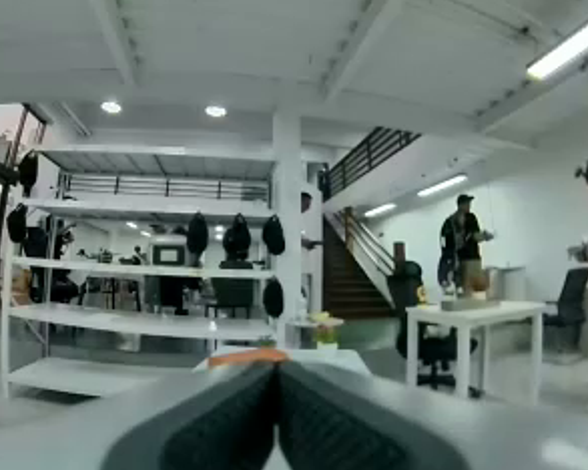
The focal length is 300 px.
- Distance of pixel (65,163) from the lens?
- The depth is 2.08 m.
- what is distance of pixel (249,109) to the camera
- Depth: 2.87 m.
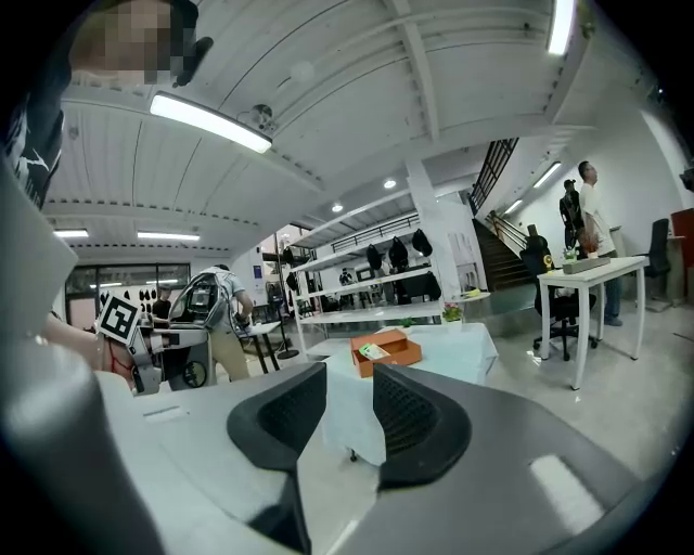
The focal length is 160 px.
- Distance of pixel (220,324) from the lens?
- The depth is 0.91 m.
- what is distance of pixel (215,347) to the camera
- Depth: 0.89 m.
